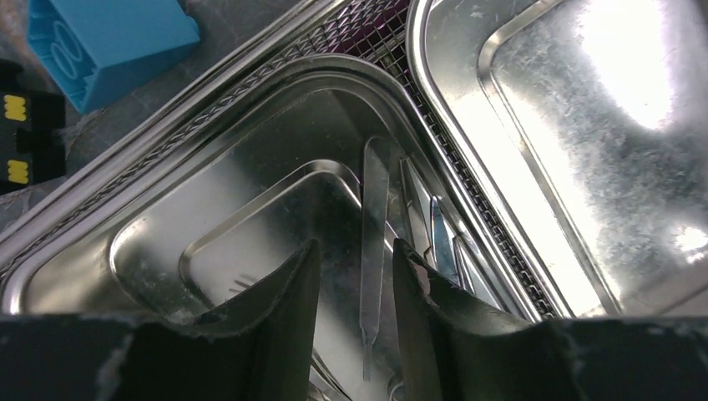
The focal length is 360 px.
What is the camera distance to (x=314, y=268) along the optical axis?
126mm

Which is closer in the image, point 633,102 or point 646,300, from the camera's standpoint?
point 633,102

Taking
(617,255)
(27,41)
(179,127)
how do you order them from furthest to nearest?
(617,255)
(27,41)
(179,127)

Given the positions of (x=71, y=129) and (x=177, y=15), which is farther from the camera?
(x=71, y=129)

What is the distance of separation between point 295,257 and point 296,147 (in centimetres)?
5.8

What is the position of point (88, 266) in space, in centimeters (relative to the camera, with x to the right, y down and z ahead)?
(-11.9, 2.8, 15.7)

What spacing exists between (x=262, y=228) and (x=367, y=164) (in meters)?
0.06

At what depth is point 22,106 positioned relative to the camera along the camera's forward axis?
135mm

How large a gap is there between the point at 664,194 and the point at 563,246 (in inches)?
2.07

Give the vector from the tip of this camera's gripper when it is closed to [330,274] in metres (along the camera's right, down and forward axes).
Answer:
(-0.013, 0.017, 0.028)

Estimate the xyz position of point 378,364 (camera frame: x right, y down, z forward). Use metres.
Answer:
(0.010, 0.088, 0.194)

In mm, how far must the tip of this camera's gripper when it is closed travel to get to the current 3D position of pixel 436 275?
52

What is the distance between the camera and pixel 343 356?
19.0 cm

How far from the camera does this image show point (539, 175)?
6.53 inches

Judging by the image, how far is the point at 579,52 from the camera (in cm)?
15.2

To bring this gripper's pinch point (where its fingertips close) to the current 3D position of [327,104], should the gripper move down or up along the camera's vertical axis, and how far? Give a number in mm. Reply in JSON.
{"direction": "up", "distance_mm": 61}

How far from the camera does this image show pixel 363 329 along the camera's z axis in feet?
0.61

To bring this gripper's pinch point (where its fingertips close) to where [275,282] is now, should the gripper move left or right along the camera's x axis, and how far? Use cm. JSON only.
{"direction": "left", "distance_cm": 2.1}

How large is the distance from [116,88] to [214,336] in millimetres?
139

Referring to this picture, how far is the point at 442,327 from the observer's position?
2.51 inches

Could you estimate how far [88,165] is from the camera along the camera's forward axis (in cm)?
9.3

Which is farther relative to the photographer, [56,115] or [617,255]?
[617,255]

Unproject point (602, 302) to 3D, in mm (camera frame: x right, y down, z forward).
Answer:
(127, 52, 187)

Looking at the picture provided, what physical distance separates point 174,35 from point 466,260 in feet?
0.49

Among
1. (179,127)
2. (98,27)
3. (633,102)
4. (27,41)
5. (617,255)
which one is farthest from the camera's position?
(617,255)

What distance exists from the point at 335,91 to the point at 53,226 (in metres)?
0.11

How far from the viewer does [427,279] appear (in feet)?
0.32
